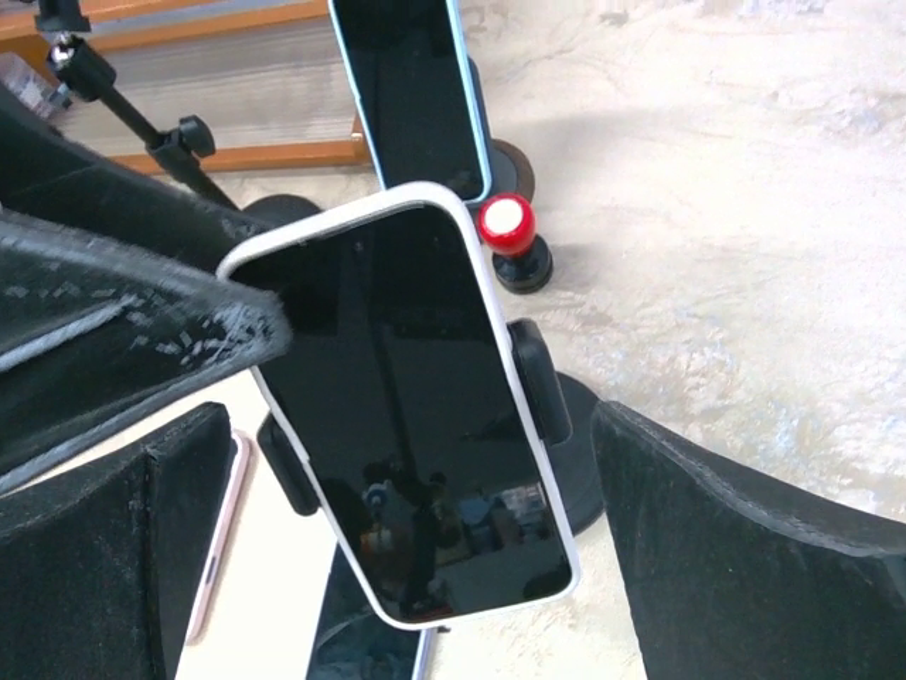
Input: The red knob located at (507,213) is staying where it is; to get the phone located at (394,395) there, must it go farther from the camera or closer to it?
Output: farther
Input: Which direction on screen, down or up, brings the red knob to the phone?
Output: down
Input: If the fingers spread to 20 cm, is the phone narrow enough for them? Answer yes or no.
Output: yes
